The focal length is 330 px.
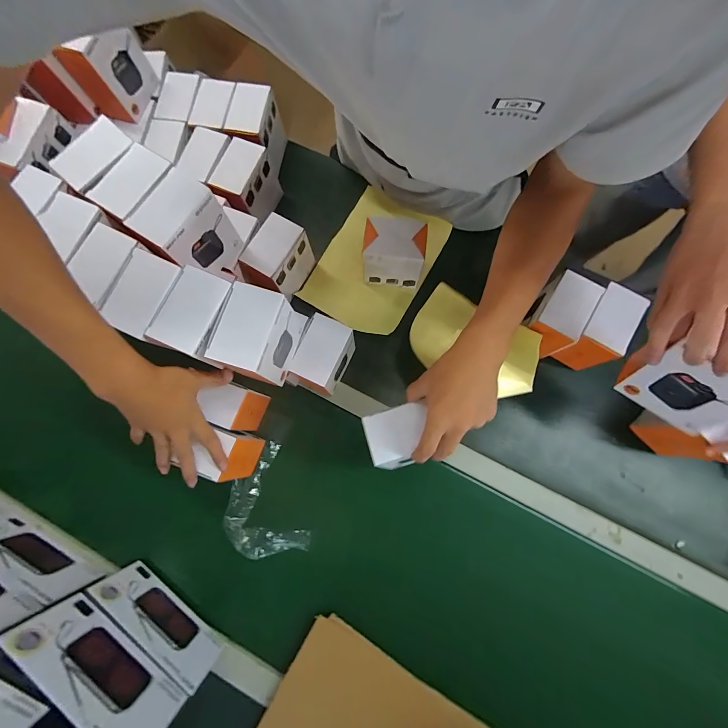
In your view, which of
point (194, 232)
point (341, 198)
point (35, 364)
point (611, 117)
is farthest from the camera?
point (35, 364)

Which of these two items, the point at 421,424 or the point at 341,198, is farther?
the point at 341,198

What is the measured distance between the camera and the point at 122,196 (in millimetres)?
421

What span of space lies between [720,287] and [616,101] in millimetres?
209

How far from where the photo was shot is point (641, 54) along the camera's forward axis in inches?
7.71

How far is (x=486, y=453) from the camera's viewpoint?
1.912ft

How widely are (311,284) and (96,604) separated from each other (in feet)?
1.845

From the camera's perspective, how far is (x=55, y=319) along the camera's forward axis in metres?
0.297

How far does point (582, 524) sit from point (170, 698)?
0.618 meters

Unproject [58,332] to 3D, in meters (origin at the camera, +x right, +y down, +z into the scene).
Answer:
(-0.277, -0.029, 0.302)

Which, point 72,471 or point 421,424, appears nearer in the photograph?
point 421,424

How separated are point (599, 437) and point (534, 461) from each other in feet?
0.421

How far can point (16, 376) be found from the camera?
89.9 centimetres

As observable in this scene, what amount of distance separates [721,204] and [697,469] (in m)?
0.465

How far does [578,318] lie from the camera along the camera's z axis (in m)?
0.505

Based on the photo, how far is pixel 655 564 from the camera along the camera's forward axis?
52.8 centimetres

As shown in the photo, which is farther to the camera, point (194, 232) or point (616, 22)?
point (194, 232)

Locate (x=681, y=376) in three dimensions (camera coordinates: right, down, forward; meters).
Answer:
(0.353, 0.014, 0.370)

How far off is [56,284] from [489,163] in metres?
0.410

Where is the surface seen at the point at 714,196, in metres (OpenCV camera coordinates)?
(0.342, -0.163, 0.325)

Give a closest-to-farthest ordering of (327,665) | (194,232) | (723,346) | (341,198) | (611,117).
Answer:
(611,117)
(723,346)
(194,232)
(327,665)
(341,198)

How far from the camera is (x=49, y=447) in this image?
96.6 centimetres

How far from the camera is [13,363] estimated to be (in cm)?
89.5
